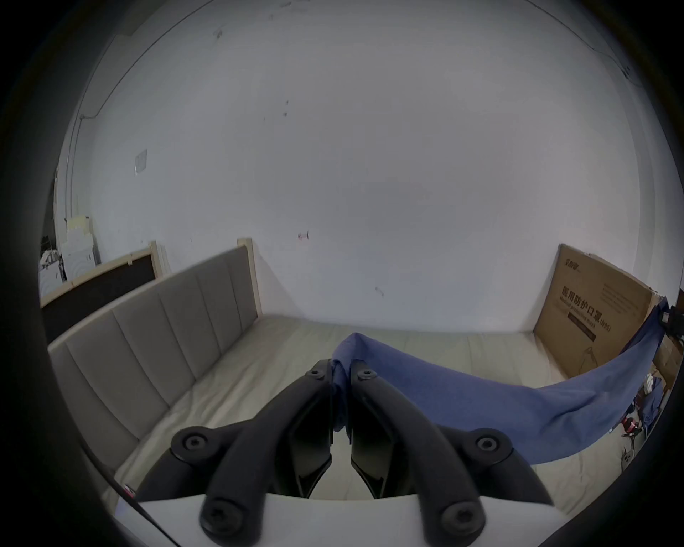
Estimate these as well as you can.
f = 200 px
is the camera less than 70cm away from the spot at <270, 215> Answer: nope
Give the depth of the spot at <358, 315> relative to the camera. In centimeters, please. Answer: 92.1cm
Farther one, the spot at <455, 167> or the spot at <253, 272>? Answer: the spot at <253, 272>
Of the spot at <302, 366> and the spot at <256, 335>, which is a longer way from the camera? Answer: the spot at <256, 335>
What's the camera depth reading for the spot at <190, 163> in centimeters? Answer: 80.1cm
